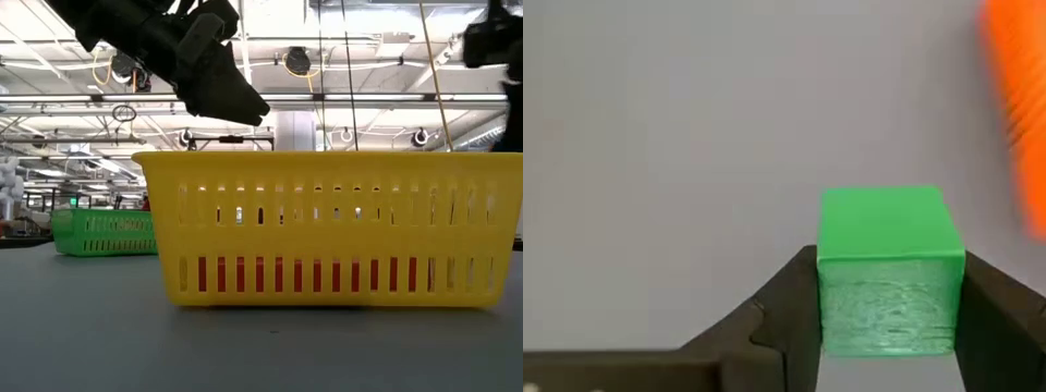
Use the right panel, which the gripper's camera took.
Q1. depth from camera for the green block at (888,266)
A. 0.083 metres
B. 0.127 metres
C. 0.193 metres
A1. A. 0.083 metres

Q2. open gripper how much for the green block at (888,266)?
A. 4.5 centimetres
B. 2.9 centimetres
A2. B. 2.9 centimetres

